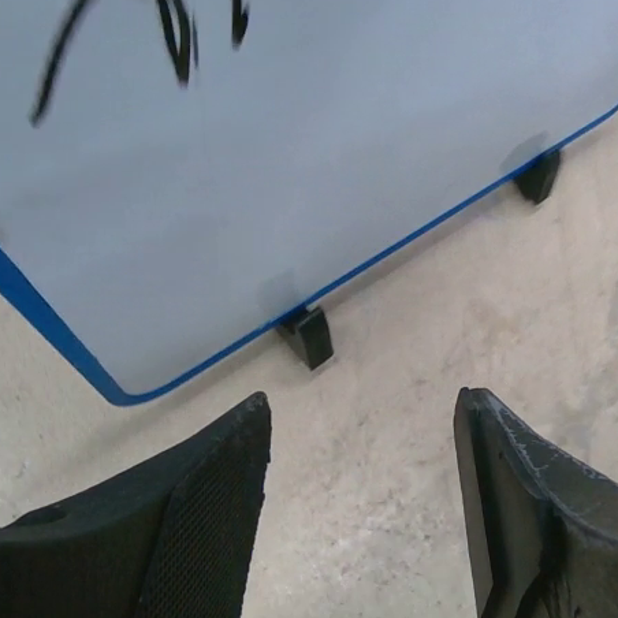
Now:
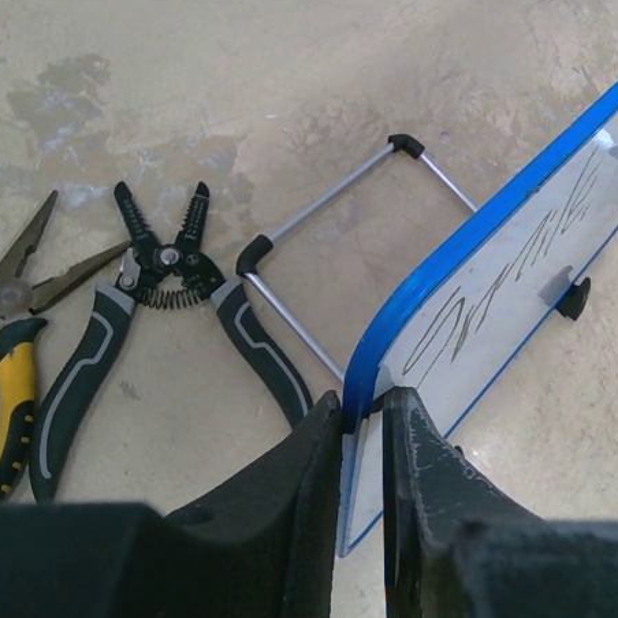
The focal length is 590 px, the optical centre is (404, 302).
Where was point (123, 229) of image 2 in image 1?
out of view
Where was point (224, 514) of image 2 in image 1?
on the gripper
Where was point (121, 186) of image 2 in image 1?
out of view
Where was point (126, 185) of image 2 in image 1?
out of view
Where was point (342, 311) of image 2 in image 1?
hidden
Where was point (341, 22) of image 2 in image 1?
out of view
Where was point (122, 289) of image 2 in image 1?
out of view
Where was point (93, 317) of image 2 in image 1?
out of view
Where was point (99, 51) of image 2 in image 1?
out of view
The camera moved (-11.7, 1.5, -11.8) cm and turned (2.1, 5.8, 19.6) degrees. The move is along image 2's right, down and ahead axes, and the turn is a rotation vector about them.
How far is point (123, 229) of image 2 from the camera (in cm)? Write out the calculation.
Same point in image 1: out of view, so can't triangulate
Estimated depth ≈ 30.9 cm
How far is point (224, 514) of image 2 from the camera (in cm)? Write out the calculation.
Same point in image 1: it moves with the camera, so can't triangulate
Estimated depth ≈ 7.0 cm
